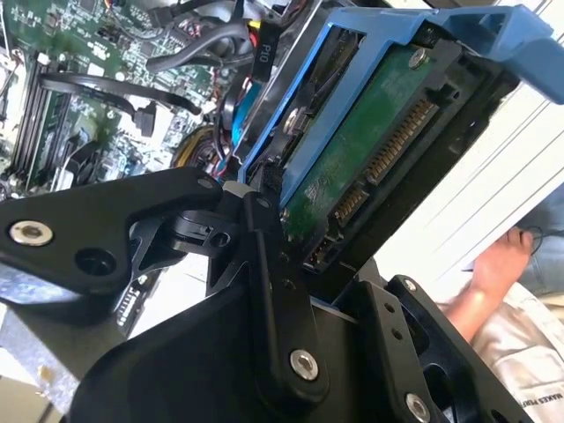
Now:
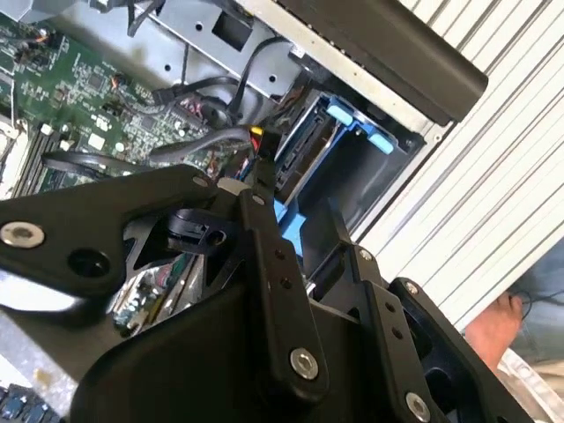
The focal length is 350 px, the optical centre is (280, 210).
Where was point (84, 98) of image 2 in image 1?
[77, 23]
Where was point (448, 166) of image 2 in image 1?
hidden
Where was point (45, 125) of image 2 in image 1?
[41, 54]
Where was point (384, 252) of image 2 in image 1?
hidden
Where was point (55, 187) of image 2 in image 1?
[60, 123]
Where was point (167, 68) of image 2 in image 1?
out of view
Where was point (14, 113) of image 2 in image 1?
[8, 42]
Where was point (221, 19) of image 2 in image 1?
out of view
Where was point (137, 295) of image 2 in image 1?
hidden
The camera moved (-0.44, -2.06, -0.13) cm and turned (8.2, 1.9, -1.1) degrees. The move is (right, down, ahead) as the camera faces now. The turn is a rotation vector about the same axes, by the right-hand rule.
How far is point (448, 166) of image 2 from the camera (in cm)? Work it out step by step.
Same point in image 1: hidden, so can't triangulate
Depth: about 38.2 cm
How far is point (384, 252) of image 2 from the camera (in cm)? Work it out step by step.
Same point in image 1: hidden, so can't triangulate
Depth: about 42.2 cm
